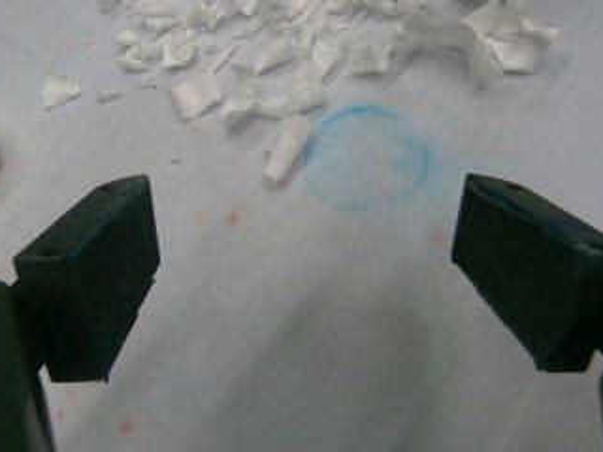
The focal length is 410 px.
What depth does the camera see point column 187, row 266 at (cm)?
14.3 centimeters
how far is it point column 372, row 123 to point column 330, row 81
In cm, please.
3.1 centimeters
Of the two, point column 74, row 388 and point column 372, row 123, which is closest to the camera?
point column 74, row 388
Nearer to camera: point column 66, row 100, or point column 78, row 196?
point column 78, row 196
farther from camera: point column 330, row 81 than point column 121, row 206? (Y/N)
Y
